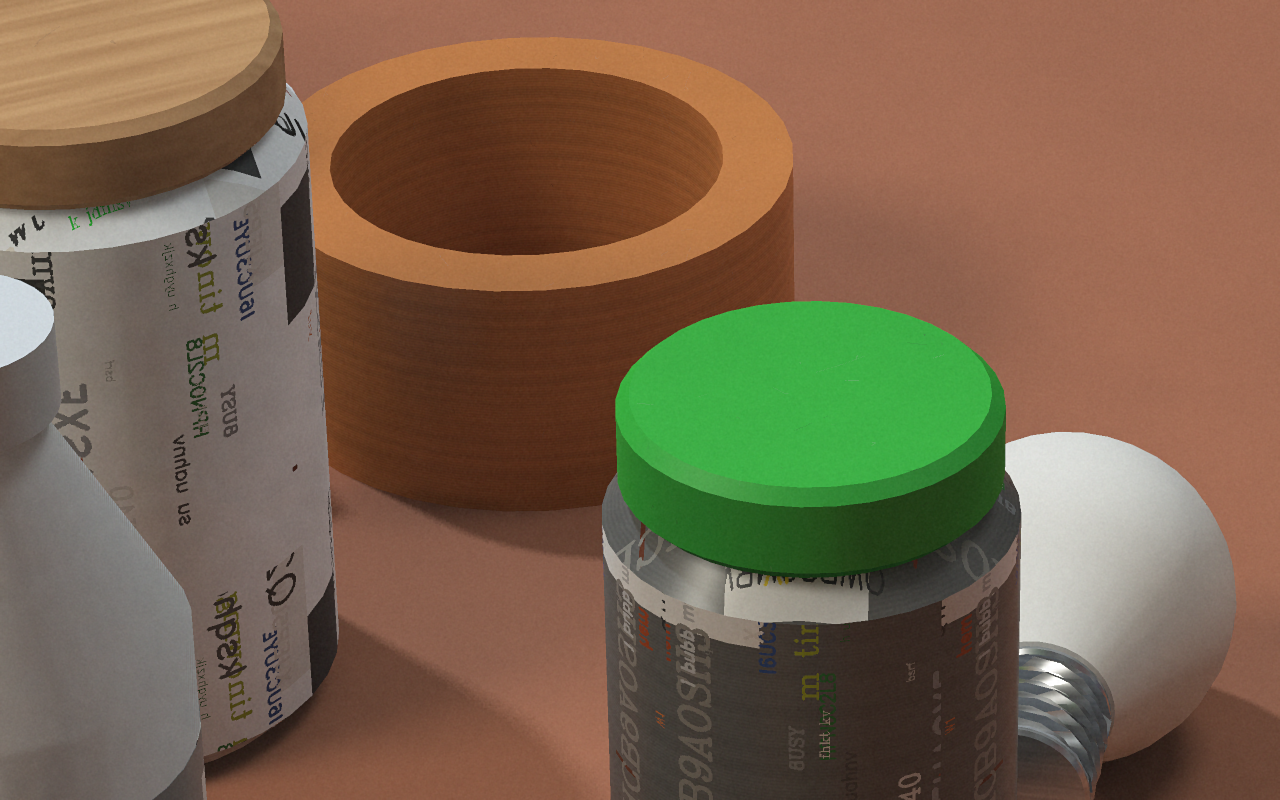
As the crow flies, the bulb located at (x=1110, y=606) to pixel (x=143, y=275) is 17.1 centimetres.
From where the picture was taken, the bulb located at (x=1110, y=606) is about 90.0 centimetres away.
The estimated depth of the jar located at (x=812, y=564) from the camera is 75.1 centimetres.
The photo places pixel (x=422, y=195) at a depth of 107.2 centimetres.
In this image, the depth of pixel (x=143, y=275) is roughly 88.4 centimetres.
